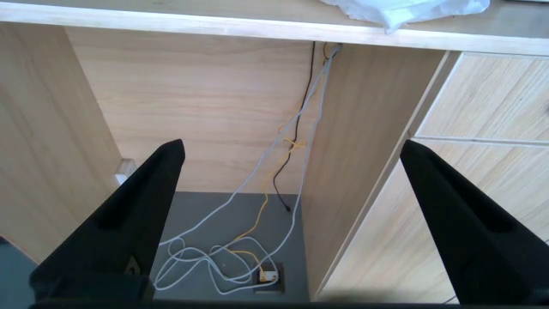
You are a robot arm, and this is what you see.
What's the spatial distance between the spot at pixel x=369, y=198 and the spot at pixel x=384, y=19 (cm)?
34.6 cm.

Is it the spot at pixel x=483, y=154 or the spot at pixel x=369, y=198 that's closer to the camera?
The spot at pixel x=483, y=154.

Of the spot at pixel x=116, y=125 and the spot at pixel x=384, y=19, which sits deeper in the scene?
The spot at pixel x=116, y=125.

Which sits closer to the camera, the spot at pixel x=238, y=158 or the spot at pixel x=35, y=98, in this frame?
The spot at pixel x=35, y=98.

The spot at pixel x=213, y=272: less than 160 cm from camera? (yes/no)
Yes.

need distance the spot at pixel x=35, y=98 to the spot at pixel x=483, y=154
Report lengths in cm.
91.4 cm.

